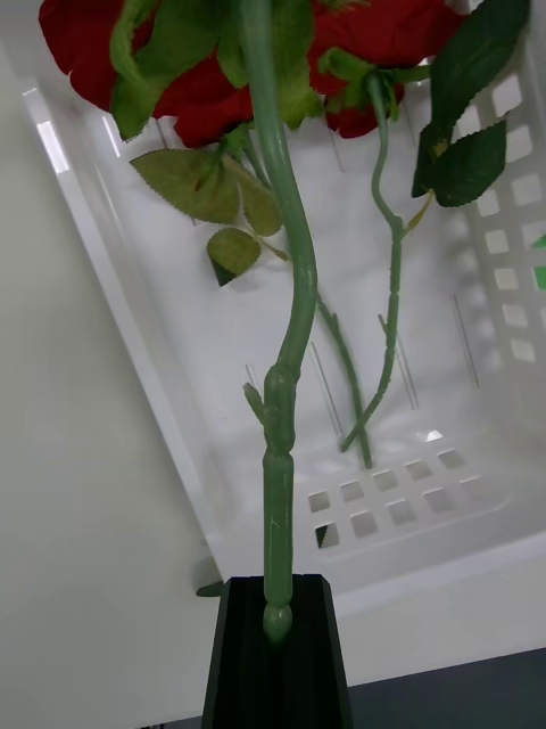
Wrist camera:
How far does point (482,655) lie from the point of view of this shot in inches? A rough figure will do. 15 in
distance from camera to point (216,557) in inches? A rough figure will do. 12 in
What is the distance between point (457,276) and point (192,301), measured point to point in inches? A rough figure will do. 7 in
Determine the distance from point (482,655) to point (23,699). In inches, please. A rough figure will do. 16 in
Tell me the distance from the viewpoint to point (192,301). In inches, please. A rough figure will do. 12 in
